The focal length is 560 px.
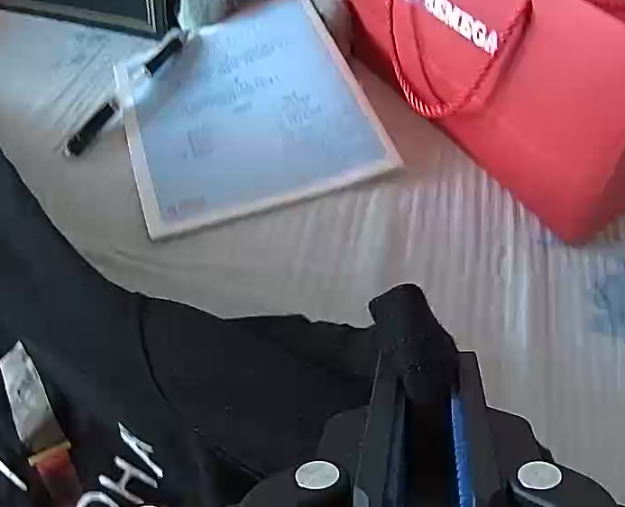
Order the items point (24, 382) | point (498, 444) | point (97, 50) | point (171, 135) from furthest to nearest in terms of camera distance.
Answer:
point (97, 50) > point (171, 135) > point (24, 382) > point (498, 444)

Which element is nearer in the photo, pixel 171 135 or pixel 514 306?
pixel 514 306

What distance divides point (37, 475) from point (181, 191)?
189 mm

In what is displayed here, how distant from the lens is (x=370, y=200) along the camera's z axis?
0.342m

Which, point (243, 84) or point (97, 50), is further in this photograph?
point (97, 50)

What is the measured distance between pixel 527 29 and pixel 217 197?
20.6cm

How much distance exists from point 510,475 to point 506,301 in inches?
9.16

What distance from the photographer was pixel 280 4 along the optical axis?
0.412m

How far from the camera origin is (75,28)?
0.472 metres

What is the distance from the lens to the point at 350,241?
12.61 inches

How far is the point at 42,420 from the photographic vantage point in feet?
0.779

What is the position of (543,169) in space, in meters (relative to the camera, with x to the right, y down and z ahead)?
(0.138, -0.050, 0.311)

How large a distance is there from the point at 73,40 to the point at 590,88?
438 mm

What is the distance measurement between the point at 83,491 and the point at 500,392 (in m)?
0.206

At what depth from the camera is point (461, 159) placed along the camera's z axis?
36.8 centimetres

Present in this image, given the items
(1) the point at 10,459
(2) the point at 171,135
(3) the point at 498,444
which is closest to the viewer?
(3) the point at 498,444

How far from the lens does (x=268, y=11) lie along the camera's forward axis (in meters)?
0.411

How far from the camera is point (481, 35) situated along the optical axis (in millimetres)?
298

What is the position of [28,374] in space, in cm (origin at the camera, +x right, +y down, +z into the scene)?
(-14.6, 6.1, 25.0)

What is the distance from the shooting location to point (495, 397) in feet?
0.851

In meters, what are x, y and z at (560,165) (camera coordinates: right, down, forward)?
(0.143, -0.051, 0.297)

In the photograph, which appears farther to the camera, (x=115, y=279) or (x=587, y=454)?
(x=115, y=279)

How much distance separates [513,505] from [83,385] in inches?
8.49
